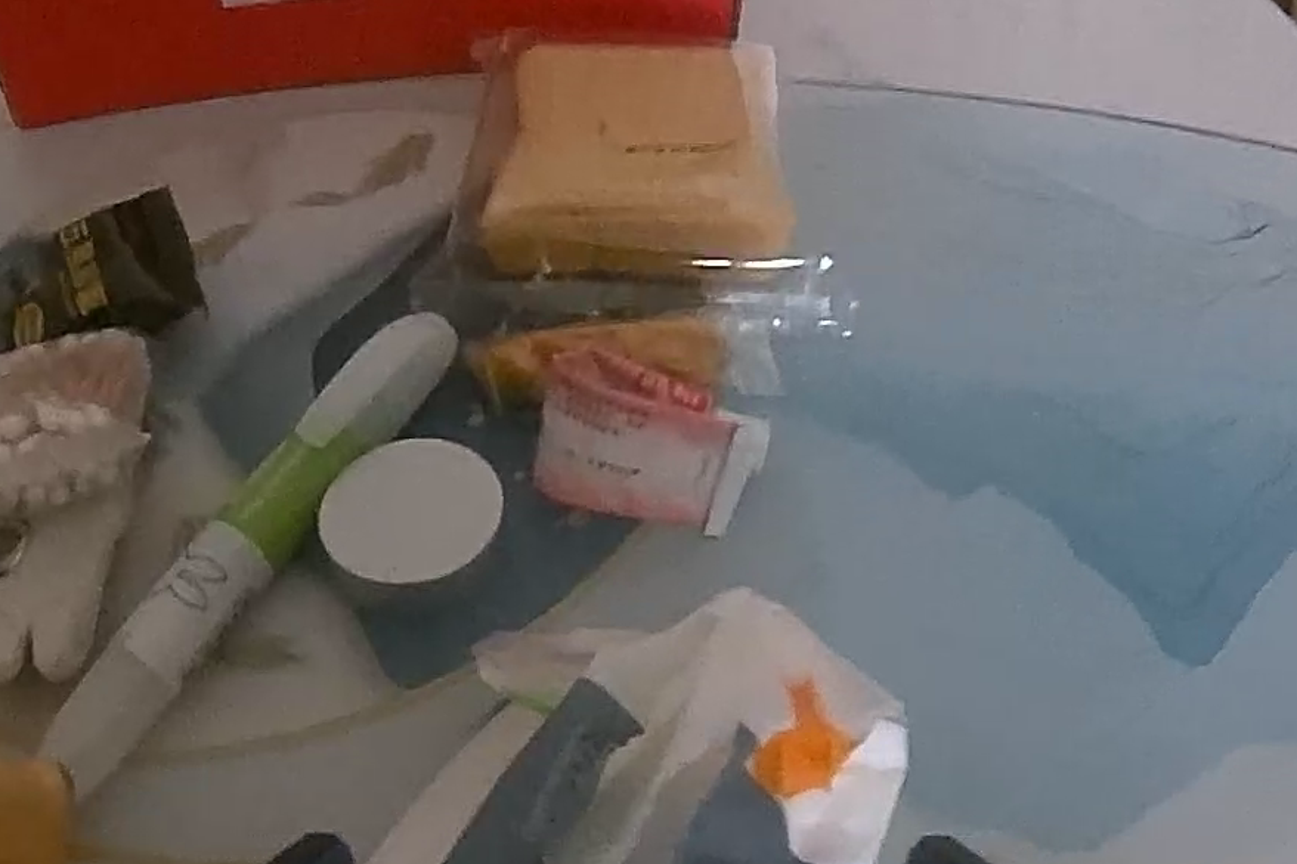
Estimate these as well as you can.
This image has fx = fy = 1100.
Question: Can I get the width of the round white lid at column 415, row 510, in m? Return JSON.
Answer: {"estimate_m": 0.039}

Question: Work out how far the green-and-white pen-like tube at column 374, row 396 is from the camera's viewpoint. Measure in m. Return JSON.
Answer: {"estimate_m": 0.236}

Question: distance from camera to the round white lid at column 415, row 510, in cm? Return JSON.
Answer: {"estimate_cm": 22.4}

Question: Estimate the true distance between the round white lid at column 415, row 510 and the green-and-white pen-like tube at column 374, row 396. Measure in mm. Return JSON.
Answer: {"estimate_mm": 31}

